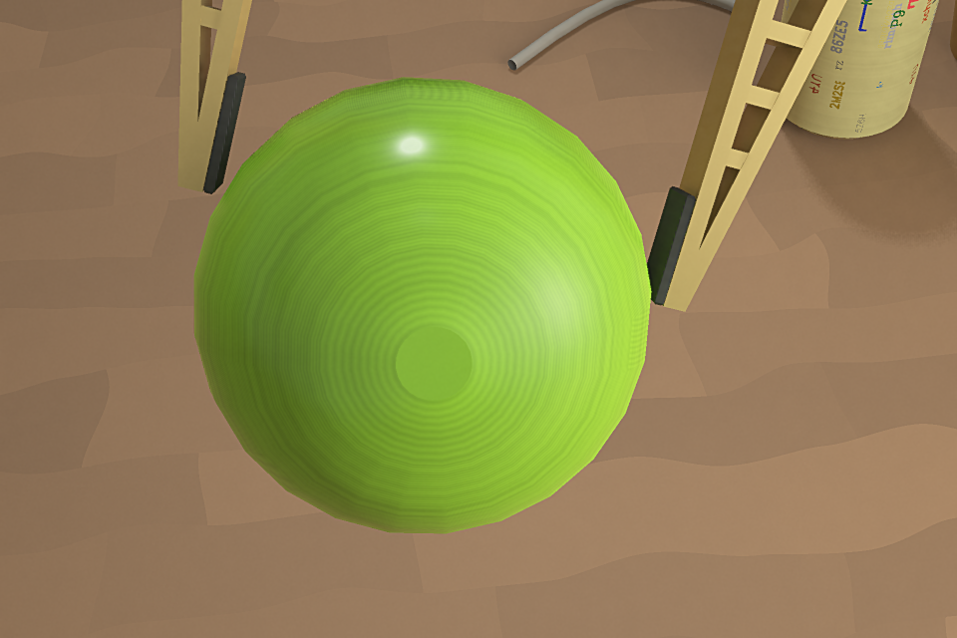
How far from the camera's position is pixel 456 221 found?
0.18 metres

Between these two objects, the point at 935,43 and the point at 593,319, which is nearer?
the point at 593,319

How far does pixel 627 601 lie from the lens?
1.381ft

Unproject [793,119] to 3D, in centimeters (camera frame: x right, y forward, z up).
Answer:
(15.5, 57.7, 9.8)

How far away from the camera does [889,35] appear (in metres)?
0.52

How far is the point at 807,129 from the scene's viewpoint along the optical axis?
573 millimetres

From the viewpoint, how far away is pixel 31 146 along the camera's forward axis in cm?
60.3

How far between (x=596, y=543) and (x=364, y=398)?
0.900 feet

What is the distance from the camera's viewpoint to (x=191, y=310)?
52.3 centimetres

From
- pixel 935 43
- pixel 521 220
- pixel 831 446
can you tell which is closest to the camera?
pixel 521 220

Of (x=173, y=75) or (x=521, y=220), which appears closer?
(x=521, y=220)

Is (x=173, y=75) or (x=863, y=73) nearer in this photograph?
(x=863, y=73)

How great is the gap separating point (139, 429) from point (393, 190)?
335mm

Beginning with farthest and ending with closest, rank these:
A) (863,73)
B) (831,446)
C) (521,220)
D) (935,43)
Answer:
1. (935,43)
2. (863,73)
3. (831,446)
4. (521,220)

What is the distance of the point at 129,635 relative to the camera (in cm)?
42.1

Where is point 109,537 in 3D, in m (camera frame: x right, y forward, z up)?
(-0.141, 0.448, -0.084)

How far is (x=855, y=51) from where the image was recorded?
0.53 meters

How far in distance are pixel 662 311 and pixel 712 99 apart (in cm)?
29.7

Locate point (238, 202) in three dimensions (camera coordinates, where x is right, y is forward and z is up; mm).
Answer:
(-39, 191, 19)

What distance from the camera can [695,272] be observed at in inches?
8.47

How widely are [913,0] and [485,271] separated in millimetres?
408

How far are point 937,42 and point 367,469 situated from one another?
0.54m

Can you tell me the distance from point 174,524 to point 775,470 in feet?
0.76
